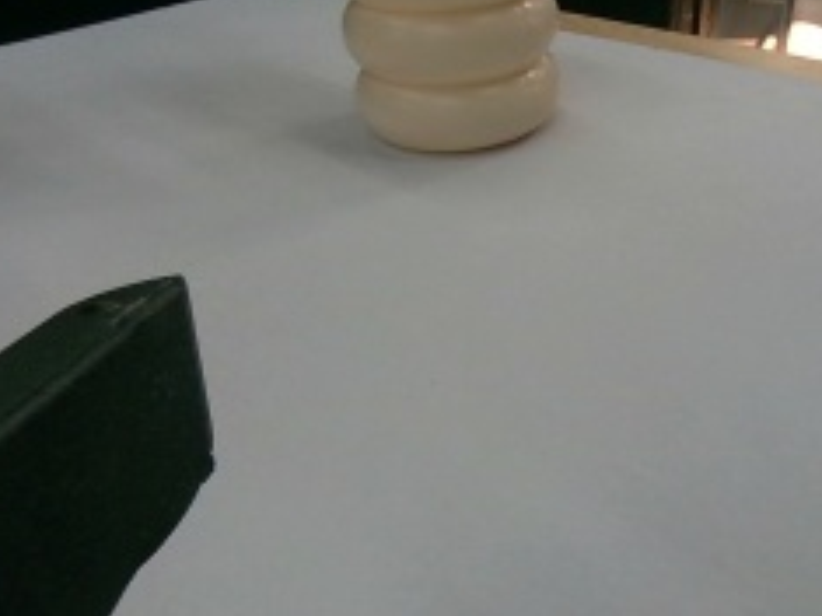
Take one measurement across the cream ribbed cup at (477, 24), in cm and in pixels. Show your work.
Actual span ~ 9.8 cm
Edge pixels: (344, 24), (557, 24)
Span in the image = 557 - 344 = 213 px
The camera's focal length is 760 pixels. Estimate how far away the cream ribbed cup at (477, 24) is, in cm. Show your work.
Depth = focal length * actual span / span in the image = 760 * 9.8 / 213 = 35.0 cm
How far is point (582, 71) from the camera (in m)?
0.454
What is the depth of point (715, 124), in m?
0.380
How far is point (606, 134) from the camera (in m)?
0.375
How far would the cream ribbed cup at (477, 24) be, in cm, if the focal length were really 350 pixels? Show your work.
Depth = focal length * actual span / span in the image = 350 * 9.8 / 213 = 16.1 cm
